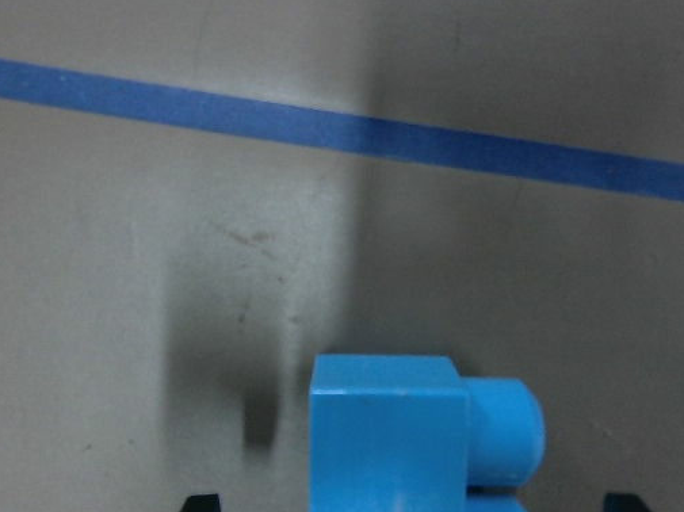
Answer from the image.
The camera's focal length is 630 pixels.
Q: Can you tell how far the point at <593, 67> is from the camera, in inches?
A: It's roughly 6.4 in from the lens.
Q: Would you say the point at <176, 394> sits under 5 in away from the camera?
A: no
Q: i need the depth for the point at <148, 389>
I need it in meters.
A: I'd estimate 0.181 m.
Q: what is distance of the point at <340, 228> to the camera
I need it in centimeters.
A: I'd estimate 17.2 cm.
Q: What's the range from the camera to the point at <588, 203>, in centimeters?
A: 16.8 cm or so.
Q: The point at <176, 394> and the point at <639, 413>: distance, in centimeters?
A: Looks like 13.3 cm.
